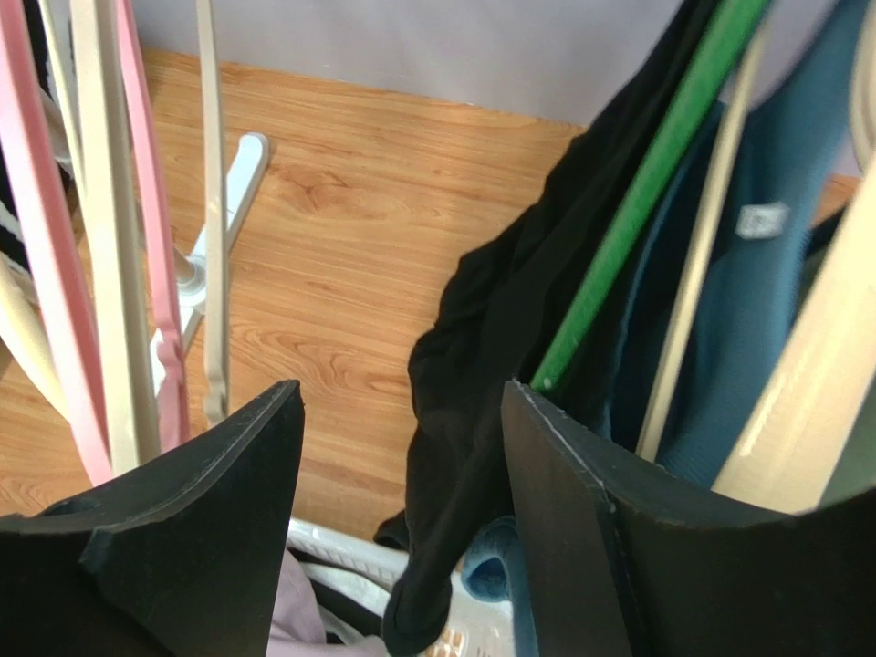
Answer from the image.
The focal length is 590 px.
Q: If you want to line up with the black cloth at (515, 281), is it a left or a right move?
a: right
b: left
A: a
Q: How far does the TCP still need to travel forward to reach the level of the black cloth at (515, 281)?
a: 23.3 cm
b: 50.9 cm
A: a
